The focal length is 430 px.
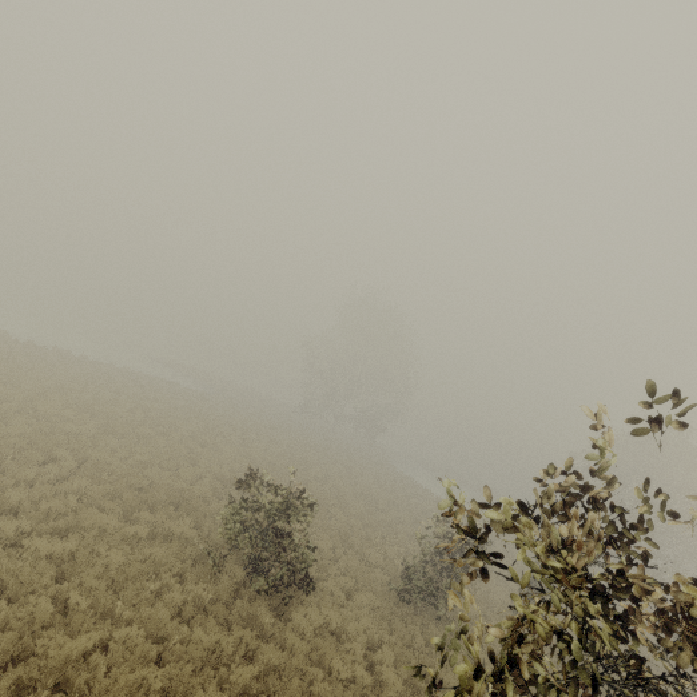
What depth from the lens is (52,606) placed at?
782cm

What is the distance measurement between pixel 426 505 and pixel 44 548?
27.9m

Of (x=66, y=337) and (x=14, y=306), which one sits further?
(x=14, y=306)

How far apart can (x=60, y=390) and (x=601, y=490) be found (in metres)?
24.2

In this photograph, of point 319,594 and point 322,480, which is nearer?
point 319,594

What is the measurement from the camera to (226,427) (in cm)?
2958

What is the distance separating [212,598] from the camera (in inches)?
413

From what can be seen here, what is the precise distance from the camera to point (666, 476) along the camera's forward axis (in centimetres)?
3182

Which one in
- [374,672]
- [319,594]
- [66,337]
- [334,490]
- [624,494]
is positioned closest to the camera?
[374,672]

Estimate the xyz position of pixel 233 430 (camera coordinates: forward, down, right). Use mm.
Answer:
(28746, 5463, -7457)

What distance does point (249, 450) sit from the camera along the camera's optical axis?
1005 inches

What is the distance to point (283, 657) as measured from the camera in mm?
9291

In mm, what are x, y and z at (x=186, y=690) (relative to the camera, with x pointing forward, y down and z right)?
(7805, 6079, -2832)

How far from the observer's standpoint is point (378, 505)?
26233 millimetres

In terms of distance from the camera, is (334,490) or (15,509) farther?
(334,490)

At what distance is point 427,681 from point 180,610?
20.9 feet

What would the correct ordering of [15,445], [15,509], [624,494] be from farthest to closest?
[624,494] → [15,445] → [15,509]

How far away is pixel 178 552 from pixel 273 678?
415 cm

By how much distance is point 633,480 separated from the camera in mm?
33419

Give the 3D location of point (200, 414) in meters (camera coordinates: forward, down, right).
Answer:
(29.34, 4.48, -9.70)
